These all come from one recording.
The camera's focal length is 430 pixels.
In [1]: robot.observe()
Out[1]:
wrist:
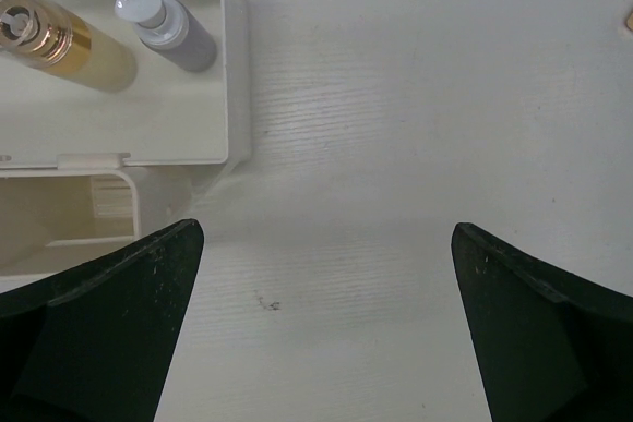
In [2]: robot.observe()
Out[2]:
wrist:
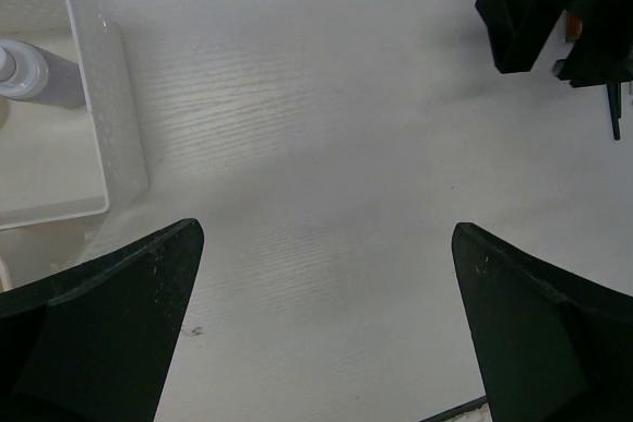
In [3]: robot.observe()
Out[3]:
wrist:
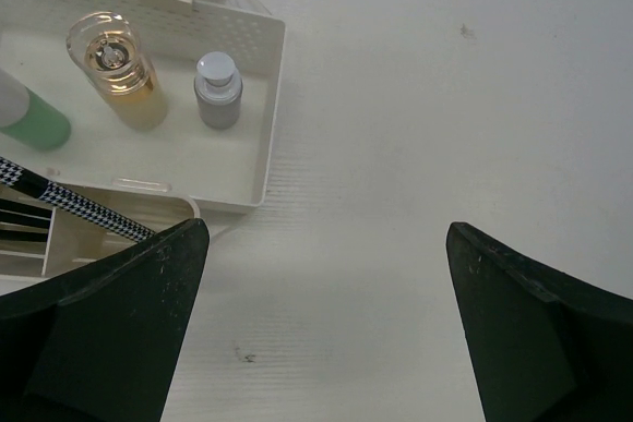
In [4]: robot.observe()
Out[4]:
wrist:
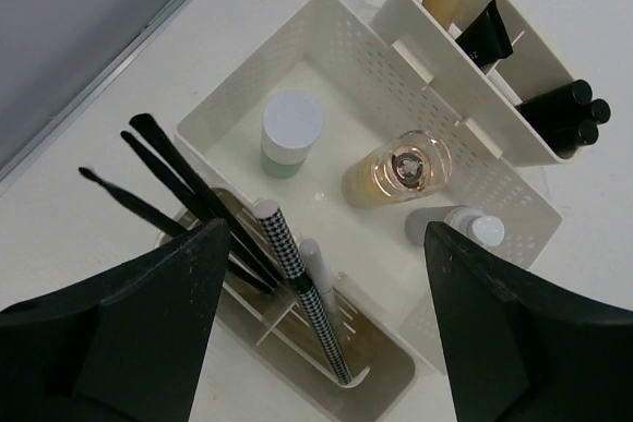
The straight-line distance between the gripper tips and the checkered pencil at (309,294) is 1.6 in.
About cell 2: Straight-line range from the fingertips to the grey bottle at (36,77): 6.7 in.
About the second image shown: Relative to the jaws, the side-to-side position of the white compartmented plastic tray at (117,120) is 4.9 in to the left.
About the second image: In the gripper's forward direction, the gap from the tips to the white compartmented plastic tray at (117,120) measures 4.0 in.
